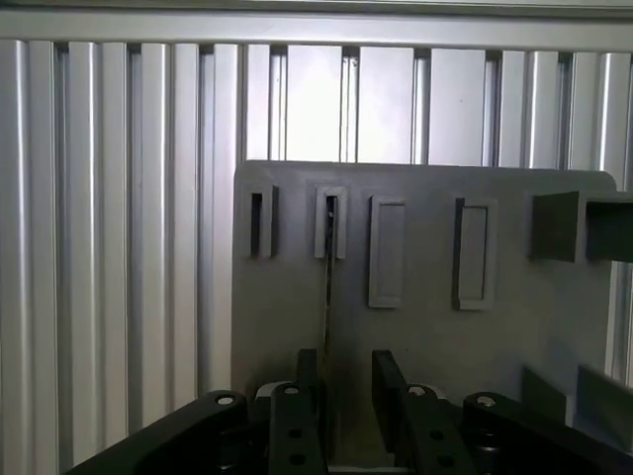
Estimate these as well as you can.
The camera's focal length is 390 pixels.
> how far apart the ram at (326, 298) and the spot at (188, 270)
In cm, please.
7.9
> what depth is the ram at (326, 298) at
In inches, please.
8.3
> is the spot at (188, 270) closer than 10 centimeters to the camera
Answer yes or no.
no
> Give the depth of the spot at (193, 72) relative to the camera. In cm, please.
21.5
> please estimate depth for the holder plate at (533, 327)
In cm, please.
21.1
